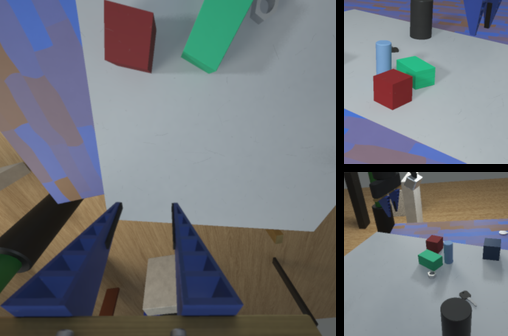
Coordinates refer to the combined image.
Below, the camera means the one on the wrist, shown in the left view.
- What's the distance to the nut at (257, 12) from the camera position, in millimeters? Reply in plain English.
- Depth: 134 millimetres.
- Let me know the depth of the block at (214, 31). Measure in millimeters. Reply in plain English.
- It's about 125 millimetres away.
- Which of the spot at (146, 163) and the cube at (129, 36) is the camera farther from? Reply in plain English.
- Probably the spot at (146, 163).
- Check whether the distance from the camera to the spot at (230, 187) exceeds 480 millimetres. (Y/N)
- N
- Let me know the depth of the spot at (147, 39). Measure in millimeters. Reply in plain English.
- It's 122 millimetres away.
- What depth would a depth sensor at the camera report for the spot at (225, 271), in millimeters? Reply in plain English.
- Estimated at 2004 millimetres.
